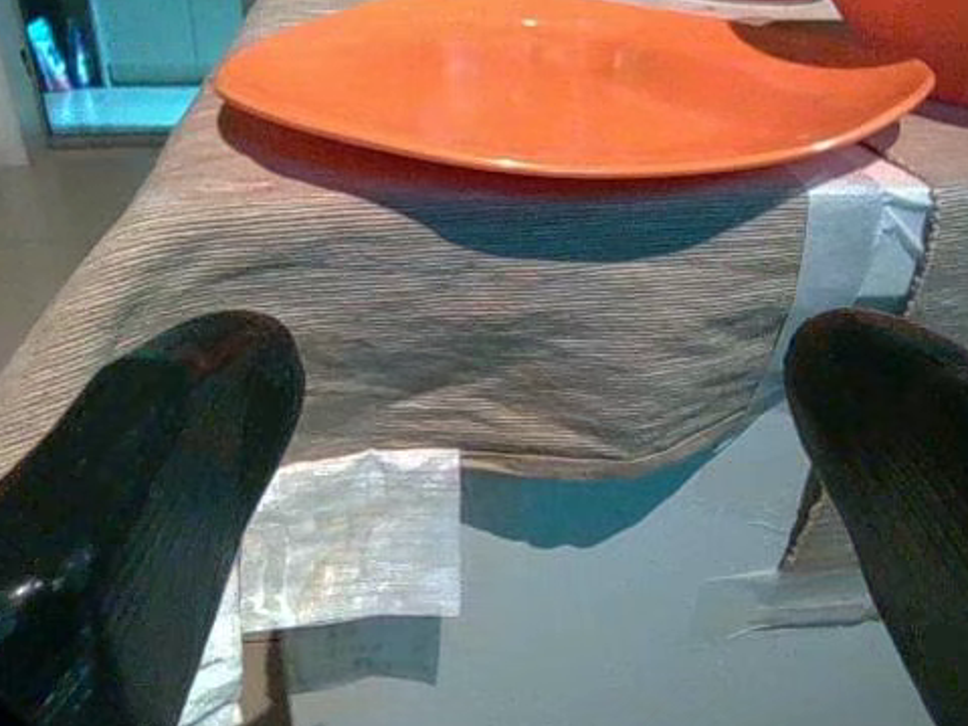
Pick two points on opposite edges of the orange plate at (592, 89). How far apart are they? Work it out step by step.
Physical size ~ 20.8 cm
Edge pixels: (252, 46), (883, 126)
Size in pixels = sqrt((883 - 252)**2 + (126 - 46)**2) = 636 px
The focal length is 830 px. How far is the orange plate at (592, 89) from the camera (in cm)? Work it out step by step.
Distance from the camera = focal length * physical size / size in pixels = 830 * 20.8 / 636 = 27.1 cm
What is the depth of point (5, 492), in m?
0.063
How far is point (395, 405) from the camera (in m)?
0.246
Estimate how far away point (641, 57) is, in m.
0.332
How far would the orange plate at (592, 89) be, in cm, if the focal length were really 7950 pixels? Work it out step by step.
Distance from the camera = focal length * physical size / size in pixels = 7950 * 20.8 / 636 = 260.0 cm
